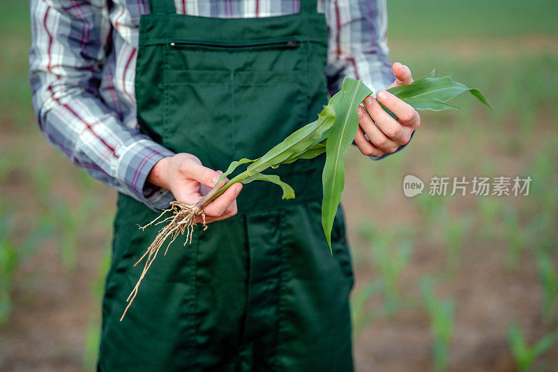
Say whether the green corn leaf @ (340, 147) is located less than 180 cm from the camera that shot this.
Yes
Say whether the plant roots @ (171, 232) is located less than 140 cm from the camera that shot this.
Yes
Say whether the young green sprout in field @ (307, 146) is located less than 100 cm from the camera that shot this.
Yes
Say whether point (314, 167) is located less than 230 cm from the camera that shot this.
Yes
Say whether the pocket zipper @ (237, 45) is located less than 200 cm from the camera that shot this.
Yes
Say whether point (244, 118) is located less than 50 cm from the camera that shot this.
No
